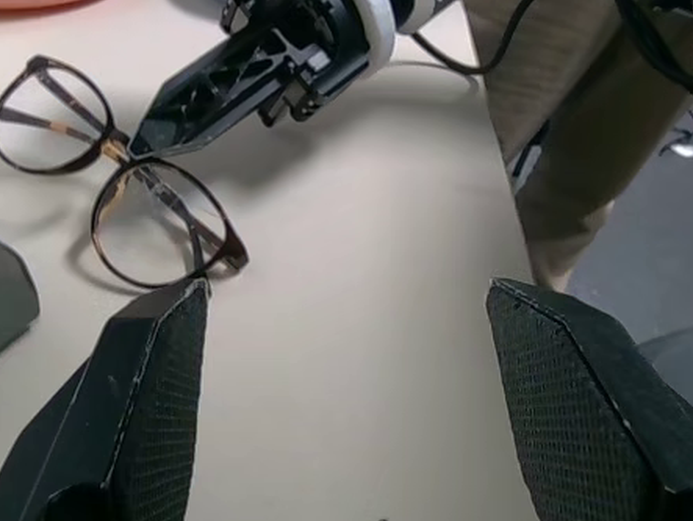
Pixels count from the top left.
Operator: camera to the surface at [313, 429] distance pls
Options: 18.3 cm | 10.4 cm
Robot: 18.3 cm
Operator: What's nearer the camera in this picture, the surface at [527, 476] or the surface at [354, 158]?
Options: the surface at [354, 158] | the surface at [527, 476]
Robot: the surface at [527, 476]
Operator: the camera and the surface at [243, 348] less than 50 cm apart?
Options: Yes | No
Robot: Yes
Operator: In this picture, how far from the camera is the surface at [423, 194]?
Options: 61.0 cm | 28.4 cm
Robot: 28.4 cm
Operator: Let me know how far beyond the surface at [78, 388] the surface at [477, 190] sits along the viewing direction.
Options: 22.4 cm | 11.5 cm
Robot: 22.4 cm
